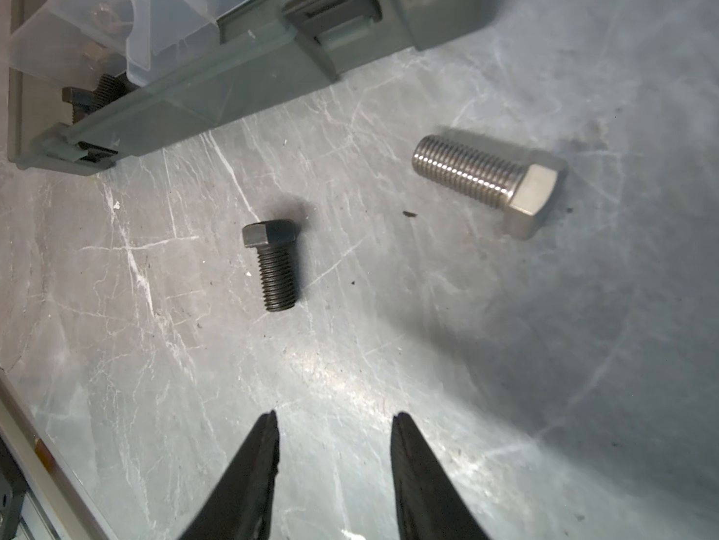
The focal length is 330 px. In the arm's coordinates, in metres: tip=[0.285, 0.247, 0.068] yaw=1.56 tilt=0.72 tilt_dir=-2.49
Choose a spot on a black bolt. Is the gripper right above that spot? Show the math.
Black bolt: at (274, 265)
Spot straight below the gripper: (390, 376)
Error right in the image ≈ -0.049 m
Error up in the image ≈ 0.045 m
Image right, in the arm's axes = (cos(yaw), sin(yaw)) = (cos(1.56), sin(1.56)) = (0.011, 1.000)
Image up, in the arm's axes = (-sin(yaw), cos(yaw)) = (-1.000, 0.011)
Move = error right × image right + error up × image up = -0.049 × (0.011, 1.000) + 0.045 × (-1.000, 0.011) = (-0.046, -0.049) m
New position = tip + move = (0.285, 0.247) + (-0.046, -0.049) = (0.239, 0.198) m
Distance to move = √((-0.046)² + (-0.049)²) = 0.067 m
Lined up (within 0.02 m)? 0.067 ≥ 0.02, so no
